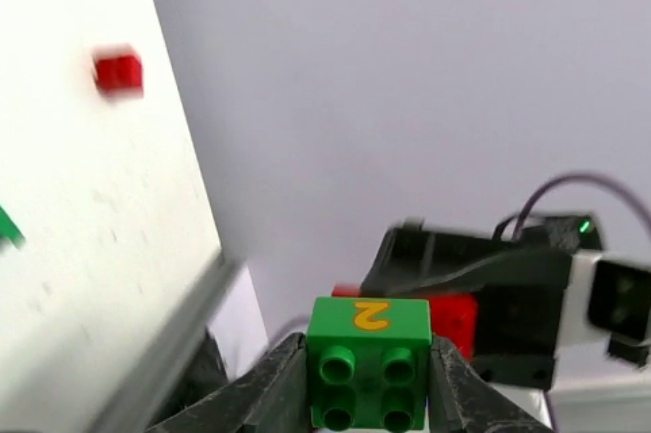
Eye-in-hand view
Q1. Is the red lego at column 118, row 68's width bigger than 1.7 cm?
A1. yep

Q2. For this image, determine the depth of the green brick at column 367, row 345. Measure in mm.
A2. Somewhere near 133 mm.

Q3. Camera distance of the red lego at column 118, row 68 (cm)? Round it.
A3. Somewhere near 45 cm.

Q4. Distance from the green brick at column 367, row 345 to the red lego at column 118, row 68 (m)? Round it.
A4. Around 0.44 m, point to point.

